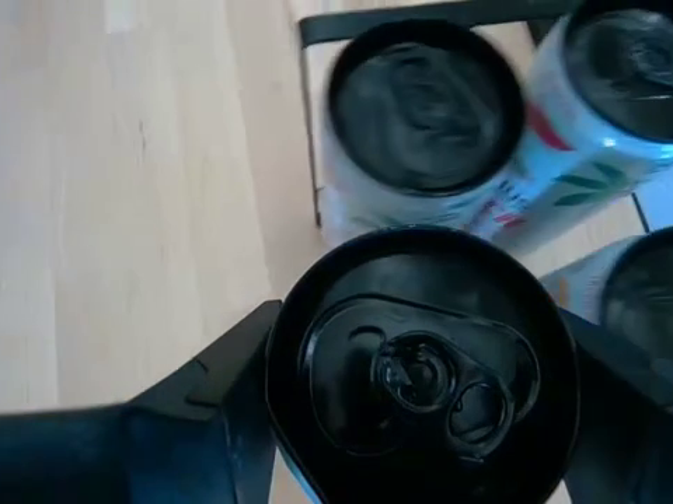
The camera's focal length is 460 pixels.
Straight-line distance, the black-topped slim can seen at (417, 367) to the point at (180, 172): 29.2 centimeters.
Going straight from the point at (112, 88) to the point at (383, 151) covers 31.2 centimeters.
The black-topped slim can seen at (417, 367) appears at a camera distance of 8.3 centimeters.
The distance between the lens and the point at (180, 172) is 33.4 centimeters.
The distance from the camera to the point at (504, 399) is 7.9 centimeters.
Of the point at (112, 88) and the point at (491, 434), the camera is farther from the point at (112, 88).
